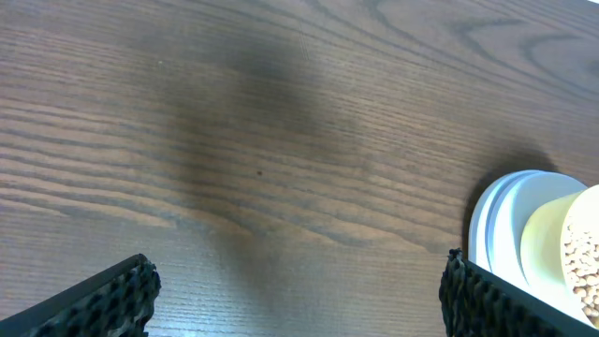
How far is the yellow bowl near x=575, y=207 from the end effector fingertips? Report lengths in inches. Tell me briefly.
The gap from the gripper tips to the yellow bowl near x=575, y=207 is around 9.6 inches.

